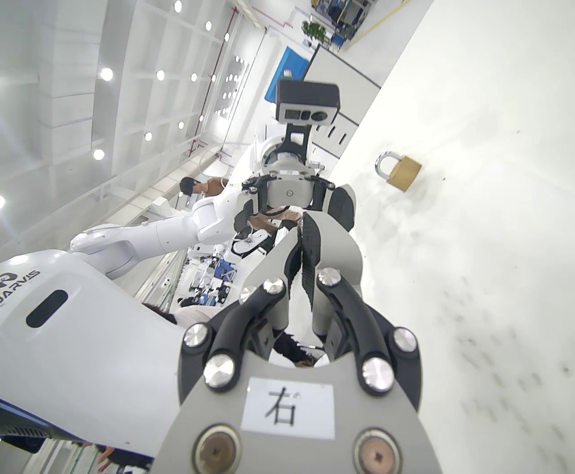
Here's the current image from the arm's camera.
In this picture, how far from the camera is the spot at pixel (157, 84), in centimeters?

It's about 405.2 centimeters away.

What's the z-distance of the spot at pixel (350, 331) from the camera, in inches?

It's about 2.7 inches away.

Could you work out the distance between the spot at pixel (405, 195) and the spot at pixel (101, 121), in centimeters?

approx 469.2 centimeters

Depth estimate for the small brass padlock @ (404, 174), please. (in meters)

Its depth is about 0.298 meters.

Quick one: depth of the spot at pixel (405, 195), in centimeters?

Somewhere near 30.1 centimeters.

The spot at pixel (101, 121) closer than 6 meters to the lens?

yes

